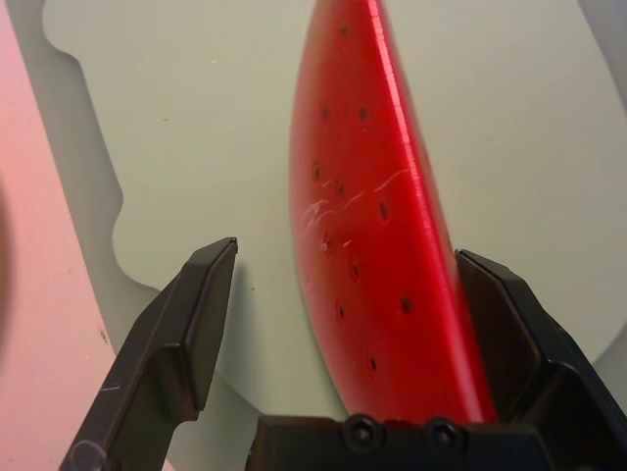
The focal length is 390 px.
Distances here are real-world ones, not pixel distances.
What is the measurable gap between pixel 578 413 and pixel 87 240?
16.2 cm

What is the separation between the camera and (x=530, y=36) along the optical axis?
13.8 cm

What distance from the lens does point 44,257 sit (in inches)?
5.91

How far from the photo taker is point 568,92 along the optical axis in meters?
0.134

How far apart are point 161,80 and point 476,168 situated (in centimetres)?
12.6

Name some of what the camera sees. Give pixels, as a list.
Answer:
- wedge (377,225)

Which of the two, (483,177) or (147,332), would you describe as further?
(483,177)

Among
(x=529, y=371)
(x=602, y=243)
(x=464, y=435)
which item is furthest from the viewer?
(x=602, y=243)

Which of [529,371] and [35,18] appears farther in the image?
[35,18]

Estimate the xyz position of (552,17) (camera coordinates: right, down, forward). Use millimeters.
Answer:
(85, -79, 138)

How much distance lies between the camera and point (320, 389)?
134mm

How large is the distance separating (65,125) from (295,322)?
0.123 meters

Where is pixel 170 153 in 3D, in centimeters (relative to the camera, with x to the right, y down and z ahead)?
(-5.6, -3.3, 15.1)

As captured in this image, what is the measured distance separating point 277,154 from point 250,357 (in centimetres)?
7.5

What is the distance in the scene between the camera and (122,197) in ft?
0.495

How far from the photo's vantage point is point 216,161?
0.484 ft

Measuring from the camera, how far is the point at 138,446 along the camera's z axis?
0.226 feet

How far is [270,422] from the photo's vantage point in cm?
6.0
